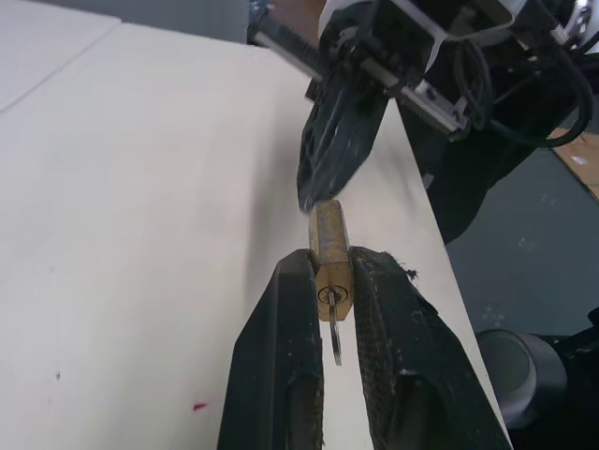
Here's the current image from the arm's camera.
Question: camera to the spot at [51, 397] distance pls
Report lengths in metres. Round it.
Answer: ~0.17 m

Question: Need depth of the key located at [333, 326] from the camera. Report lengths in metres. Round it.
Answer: ~0.10 m

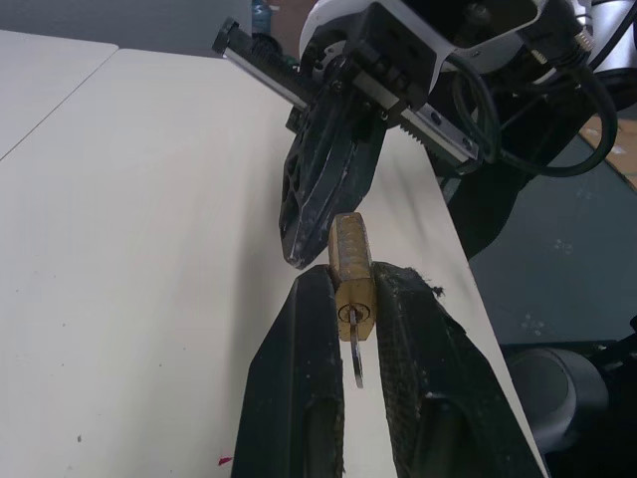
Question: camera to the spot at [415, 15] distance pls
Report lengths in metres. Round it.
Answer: ~0.14 m

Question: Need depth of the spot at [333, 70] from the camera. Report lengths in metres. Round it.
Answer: ~0.15 m

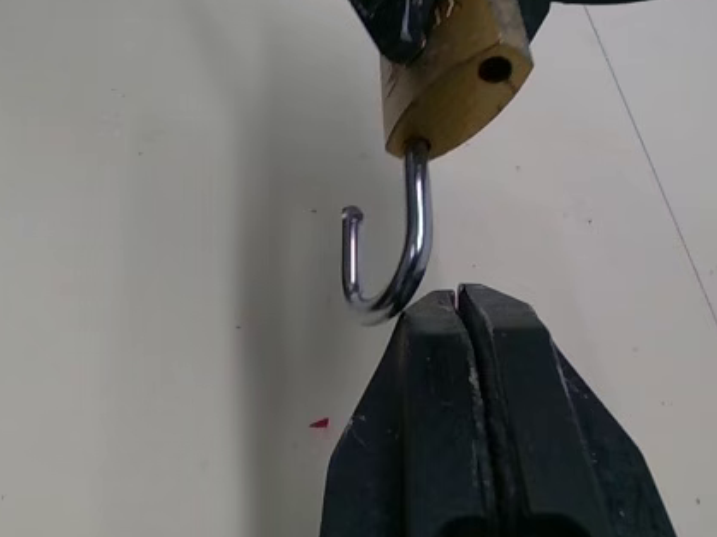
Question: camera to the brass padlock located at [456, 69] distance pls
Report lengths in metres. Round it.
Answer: ~0.09 m

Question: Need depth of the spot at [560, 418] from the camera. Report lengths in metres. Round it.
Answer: ~0.06 m

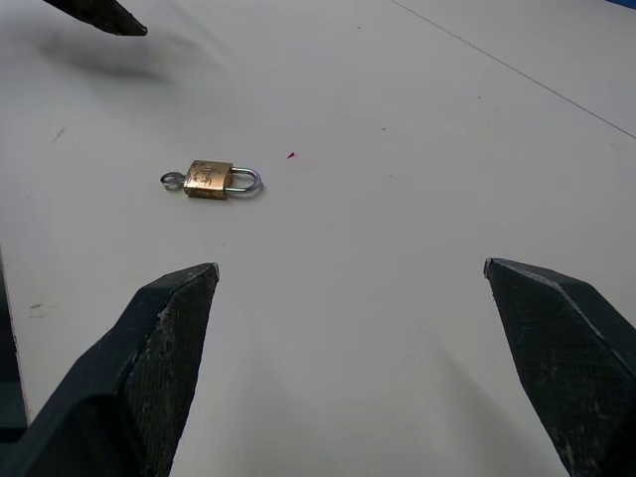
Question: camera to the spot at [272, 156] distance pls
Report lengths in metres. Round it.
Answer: ~0.24 m

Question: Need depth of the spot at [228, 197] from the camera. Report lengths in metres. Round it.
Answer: ~0.22 m

